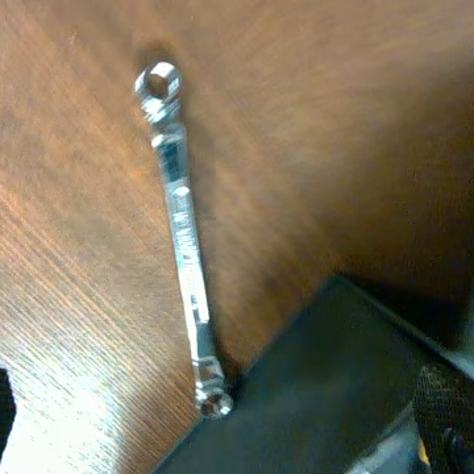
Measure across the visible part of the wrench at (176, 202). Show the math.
Actual size ≈ 16.9 cm
Edge pixels: (155, 65), (211, 418)
Size in the image = sqrt((211 - 155)^2 + (418 - 65)^2) = 357 px
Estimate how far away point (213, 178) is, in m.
0.188
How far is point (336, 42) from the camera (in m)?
0.183
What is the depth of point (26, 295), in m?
0.185
